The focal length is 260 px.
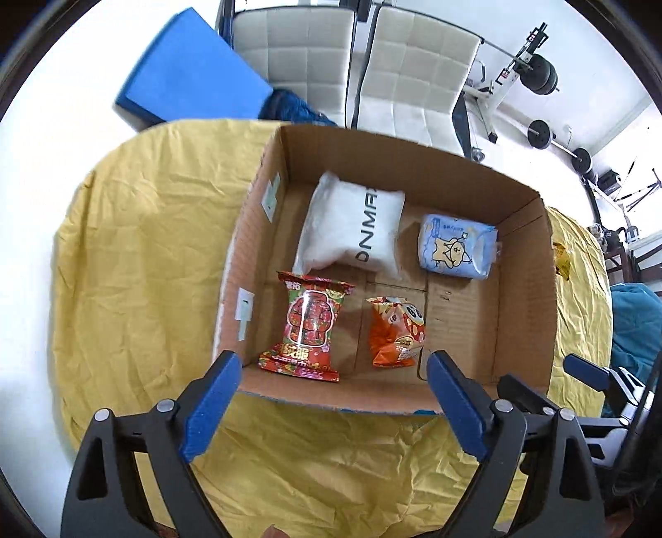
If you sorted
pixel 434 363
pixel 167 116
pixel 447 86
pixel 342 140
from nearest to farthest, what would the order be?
pixel 434 363 < pixel 342 140 < pixel 167 116 < pixel 447 86

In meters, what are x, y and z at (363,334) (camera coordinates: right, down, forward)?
(0.035, 0.062, 0.285)

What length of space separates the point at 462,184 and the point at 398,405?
260 millimetres

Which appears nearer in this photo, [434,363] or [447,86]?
[434,363]

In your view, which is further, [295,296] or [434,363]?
[295,296]

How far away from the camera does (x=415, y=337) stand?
23.5 centimetres

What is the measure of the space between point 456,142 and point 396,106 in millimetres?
274

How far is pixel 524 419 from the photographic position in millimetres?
57

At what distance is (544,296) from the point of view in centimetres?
22.3

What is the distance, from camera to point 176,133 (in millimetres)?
326

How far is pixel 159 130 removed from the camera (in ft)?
1.044

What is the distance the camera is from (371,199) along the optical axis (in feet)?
0.829

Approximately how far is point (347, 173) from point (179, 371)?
1.024 feet

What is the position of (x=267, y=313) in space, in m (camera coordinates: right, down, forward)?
(-0.074, 0.038, 0.277)

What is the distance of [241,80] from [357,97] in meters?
0.501

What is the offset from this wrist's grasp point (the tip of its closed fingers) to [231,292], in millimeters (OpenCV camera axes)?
(-82, -24, 63)

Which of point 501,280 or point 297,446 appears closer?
point 297,446

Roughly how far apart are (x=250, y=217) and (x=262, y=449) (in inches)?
10.07

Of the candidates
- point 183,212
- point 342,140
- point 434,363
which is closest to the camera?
point 434,363

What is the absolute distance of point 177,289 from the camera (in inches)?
10.72

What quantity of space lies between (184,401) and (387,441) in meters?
0.273

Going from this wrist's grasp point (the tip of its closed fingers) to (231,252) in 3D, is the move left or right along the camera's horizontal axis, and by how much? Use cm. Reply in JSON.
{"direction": "left", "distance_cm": 7.8}

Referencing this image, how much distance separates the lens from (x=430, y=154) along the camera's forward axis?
0.237 meters

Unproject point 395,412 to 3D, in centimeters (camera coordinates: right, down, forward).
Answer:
(4.8, 10.2, 17.1)

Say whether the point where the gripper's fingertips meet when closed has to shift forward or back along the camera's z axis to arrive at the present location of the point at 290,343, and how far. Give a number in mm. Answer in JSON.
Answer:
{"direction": "forward", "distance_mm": 112}

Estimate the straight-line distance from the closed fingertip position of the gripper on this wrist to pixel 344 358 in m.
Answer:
0.156

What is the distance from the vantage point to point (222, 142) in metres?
0.331
